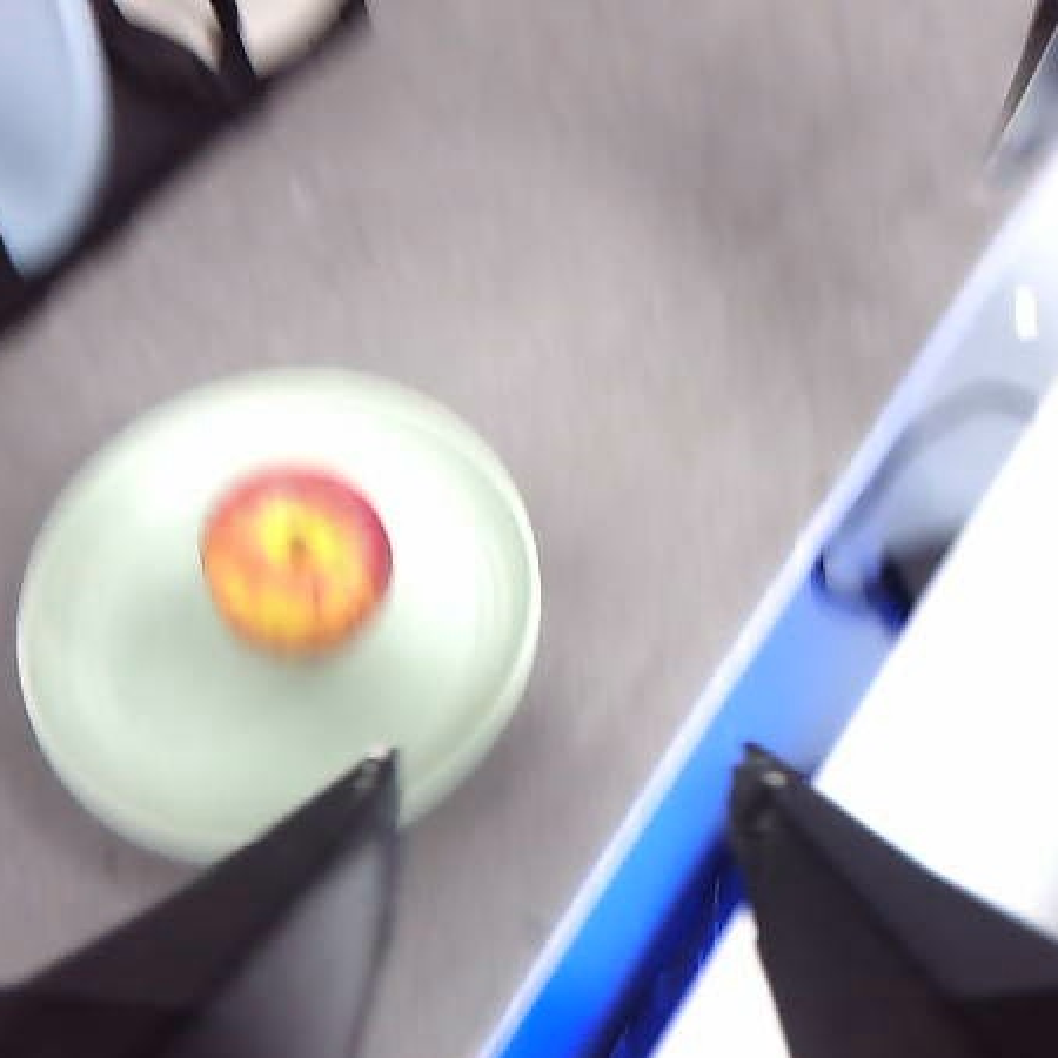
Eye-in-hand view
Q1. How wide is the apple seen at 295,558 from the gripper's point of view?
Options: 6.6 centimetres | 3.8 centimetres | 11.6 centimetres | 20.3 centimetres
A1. 6.6 centimetres

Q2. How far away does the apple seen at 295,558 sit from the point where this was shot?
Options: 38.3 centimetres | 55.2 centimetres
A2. 38.3 centimetres

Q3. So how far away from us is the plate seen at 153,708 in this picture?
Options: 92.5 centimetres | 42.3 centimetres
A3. 42.3 centimetres

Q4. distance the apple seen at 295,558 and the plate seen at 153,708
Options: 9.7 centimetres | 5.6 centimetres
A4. 9.7 centimetres

